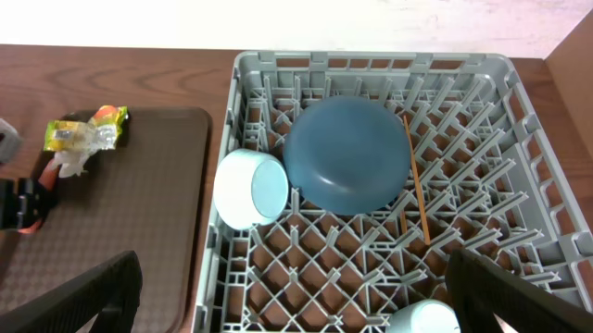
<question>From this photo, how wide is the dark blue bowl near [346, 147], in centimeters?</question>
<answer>18.5 cm</answer>
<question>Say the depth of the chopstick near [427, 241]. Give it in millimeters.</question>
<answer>451 mm</answer>
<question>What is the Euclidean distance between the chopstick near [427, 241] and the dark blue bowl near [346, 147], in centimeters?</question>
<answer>18.9 cm</answer>
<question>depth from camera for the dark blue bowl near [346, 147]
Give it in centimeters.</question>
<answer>43.3 cm</answer>
